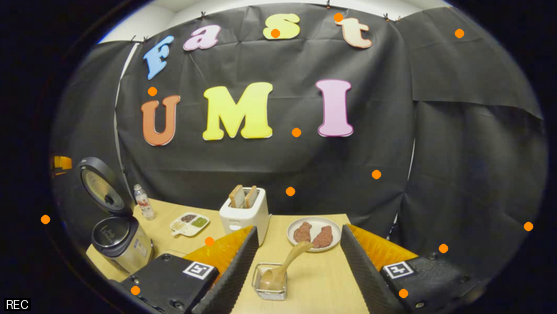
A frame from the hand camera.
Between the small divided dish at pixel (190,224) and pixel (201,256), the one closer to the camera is pixel (201,256).
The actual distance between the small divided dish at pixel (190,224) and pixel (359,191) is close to 86 cm.
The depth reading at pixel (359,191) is 80 cm.
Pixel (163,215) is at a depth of 66 cm.
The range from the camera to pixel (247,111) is 79 cm.
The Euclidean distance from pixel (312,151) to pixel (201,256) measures 75 cm.
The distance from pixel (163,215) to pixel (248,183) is 52 cm.
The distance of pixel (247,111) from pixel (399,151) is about 82 cm.
